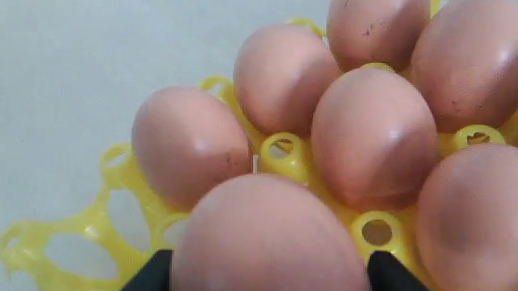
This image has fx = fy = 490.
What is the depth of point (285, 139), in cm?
18.2
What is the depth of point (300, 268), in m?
0.09
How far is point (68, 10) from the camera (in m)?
0.36
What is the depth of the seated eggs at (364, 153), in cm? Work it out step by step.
Physical size ≈ 4.3 cm
Endpoints: (338, 195), (408, 83)
Apparent size = √((408 − 338)² + (195 − 83)²) = 132 px
Distance = focal length × physical size ÷ apparent size = 490 × 4.3 ÷ 132 = 16.0 cm
